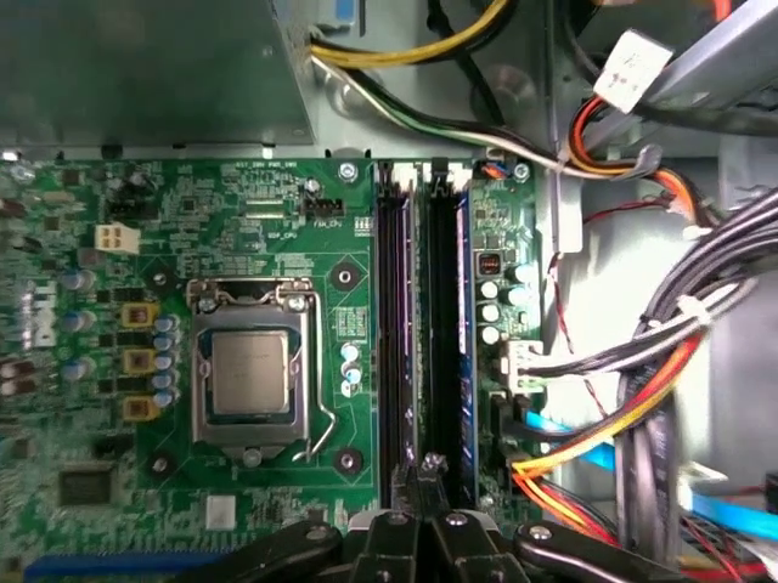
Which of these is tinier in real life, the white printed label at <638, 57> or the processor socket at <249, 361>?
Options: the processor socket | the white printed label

the white printed label

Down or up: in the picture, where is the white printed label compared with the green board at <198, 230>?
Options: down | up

up

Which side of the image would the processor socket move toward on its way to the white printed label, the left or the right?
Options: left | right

right

